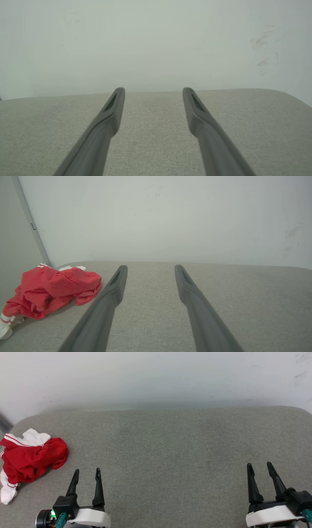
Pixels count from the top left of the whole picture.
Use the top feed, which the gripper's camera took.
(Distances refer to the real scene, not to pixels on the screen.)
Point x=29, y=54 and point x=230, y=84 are 969 mm apart.
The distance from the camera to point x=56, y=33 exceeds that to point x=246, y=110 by 273 mm.
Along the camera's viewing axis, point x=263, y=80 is 630 mm out.
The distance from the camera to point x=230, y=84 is 653 mm.
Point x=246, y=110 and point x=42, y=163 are 441 mm apart.
